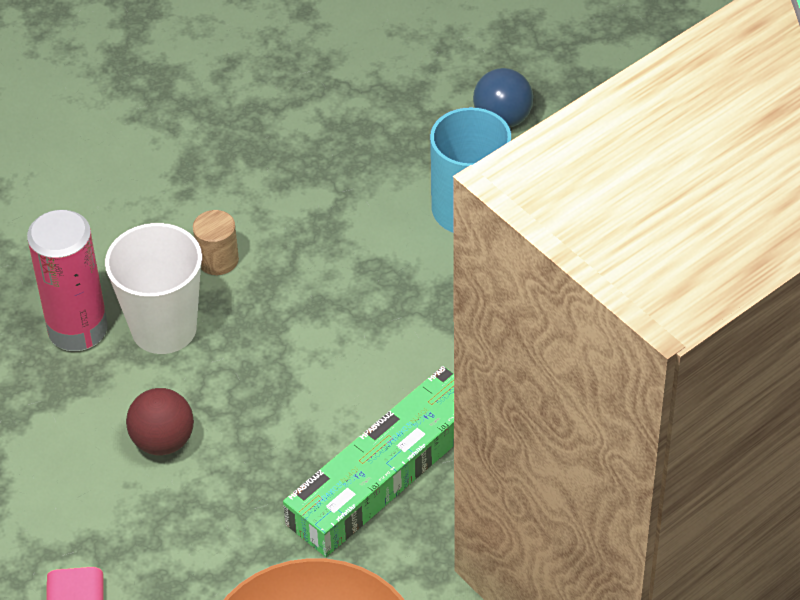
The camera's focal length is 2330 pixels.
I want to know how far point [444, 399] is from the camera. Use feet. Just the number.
6.4
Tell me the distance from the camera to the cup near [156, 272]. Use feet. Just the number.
6.7
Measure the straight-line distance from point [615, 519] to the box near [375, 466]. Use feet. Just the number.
1.2
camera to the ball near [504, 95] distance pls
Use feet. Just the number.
7.1
